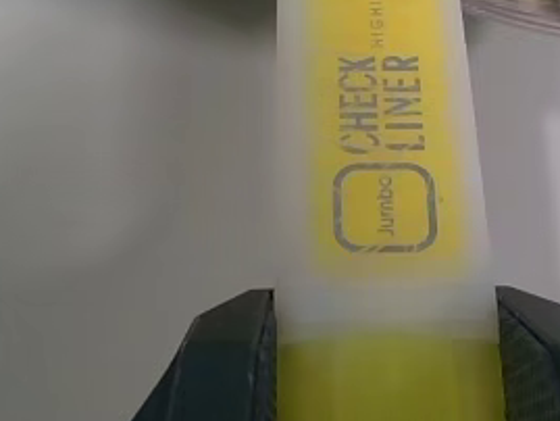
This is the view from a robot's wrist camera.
[request] what is distance of the yellow highlighter near (382, 140) to the camera
I need it in centimeters. Answer in JSON.
[reply] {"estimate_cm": 9.7}
[request] dist point (90, 188) to the yellow highlighter near (382, 140)? I need it in centimeters. Answer in JSON.
[reply] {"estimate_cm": 8.0}
[request] Give me the range from the camera to point (290, 340). I need it in centimeters. Answer in JSON.
[reply] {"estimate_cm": 8.7}
[request] How far is point (427, 48) away from point (184, 378)? I need it in centimeters. Answer in JSON.
[reply] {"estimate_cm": 5.5}
[request] Is point (90, 188) nearer to the point the photo was taken from than point (184, 378)? Answer in JSON.
[reply] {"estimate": false}
[request] the depth at point (502, 315)? I need it in centimeters. Answer in JSON.
[reply] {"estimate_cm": 8.6}
